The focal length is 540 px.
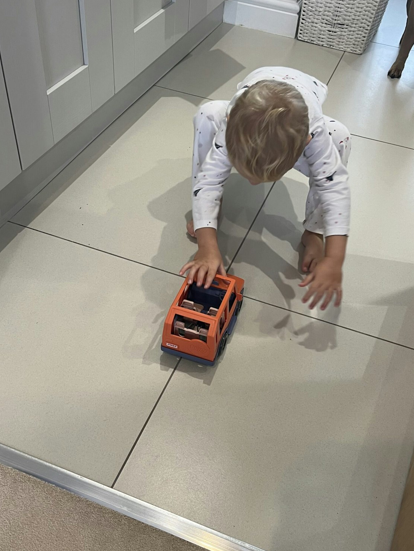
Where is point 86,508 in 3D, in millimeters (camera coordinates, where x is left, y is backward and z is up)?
(183, -801, -354)

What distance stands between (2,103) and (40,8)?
213 millimetres

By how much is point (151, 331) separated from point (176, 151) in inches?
25.4

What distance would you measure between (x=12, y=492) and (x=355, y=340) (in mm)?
681

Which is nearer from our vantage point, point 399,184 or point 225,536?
point 225,536

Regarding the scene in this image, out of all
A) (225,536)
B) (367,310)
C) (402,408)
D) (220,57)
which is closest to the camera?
(225,536)

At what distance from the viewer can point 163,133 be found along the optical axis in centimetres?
157

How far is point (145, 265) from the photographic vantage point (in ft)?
3.87

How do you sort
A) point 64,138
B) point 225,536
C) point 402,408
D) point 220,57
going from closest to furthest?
point 225,536, point 402,408, point 64,138, point 220,57

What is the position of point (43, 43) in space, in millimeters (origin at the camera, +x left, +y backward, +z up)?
(338, -1142, 479)

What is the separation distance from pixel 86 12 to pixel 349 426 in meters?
1.04

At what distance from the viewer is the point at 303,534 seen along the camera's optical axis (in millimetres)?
794

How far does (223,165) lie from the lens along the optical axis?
1.07 meters

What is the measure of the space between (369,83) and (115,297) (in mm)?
1305

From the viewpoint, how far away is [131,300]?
110 centimetres

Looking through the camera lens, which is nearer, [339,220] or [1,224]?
[339,220]

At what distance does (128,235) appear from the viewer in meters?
1.24

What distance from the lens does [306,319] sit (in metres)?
1.10

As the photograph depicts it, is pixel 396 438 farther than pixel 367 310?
No

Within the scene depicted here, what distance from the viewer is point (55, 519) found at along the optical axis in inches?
30.9

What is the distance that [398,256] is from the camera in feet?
4.13

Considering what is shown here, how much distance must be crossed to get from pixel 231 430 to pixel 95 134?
0.98 m

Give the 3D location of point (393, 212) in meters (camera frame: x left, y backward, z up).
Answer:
(-0.48, -1.38, 0.16)
